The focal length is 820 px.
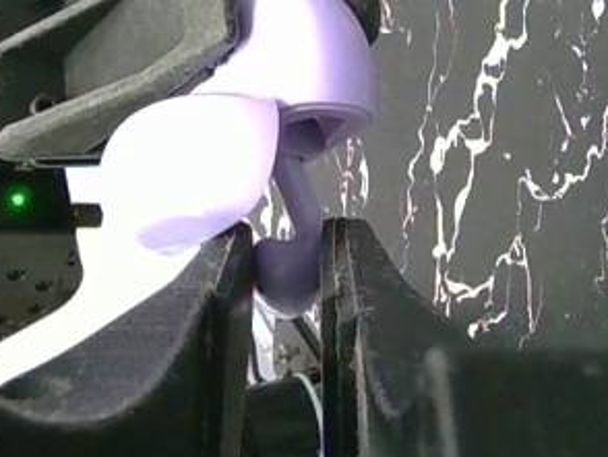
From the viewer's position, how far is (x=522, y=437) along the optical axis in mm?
33

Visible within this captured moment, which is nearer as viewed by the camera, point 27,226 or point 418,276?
point 27,226

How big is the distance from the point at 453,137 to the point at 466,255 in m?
0.06

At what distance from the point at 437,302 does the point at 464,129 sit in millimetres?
95

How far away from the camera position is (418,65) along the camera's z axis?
15.82 inches

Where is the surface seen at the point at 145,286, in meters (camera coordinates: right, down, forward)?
(-0.159, 0.057, 0.840)

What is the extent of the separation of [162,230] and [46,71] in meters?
0.07

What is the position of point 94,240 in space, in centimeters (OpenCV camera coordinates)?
(-20.1, 1.0, 79.4)

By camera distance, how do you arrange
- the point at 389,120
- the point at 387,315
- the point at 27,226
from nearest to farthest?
1. the point at 387,315
2. the point at 27,226
3. the point at 389,120

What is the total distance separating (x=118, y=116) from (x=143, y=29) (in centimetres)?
1.9

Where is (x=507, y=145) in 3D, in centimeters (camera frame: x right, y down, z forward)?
(8.7, -3.5, 34.2)

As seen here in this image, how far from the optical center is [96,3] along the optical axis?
0.16m

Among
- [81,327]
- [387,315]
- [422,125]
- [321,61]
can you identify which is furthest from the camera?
[81,327]

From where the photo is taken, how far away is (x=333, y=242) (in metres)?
0.13

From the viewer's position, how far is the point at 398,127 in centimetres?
43.2

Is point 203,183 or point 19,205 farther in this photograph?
point 19,205

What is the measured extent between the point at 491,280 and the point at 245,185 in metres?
0.26

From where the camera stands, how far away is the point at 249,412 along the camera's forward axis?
1.775 ft

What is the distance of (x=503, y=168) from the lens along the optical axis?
34.8 cm

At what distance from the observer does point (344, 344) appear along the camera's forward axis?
9.1 centimetres

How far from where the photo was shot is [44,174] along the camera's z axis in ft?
1.00

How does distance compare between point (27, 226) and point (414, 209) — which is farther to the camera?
point (414, 209)

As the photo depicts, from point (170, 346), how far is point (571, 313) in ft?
0.86
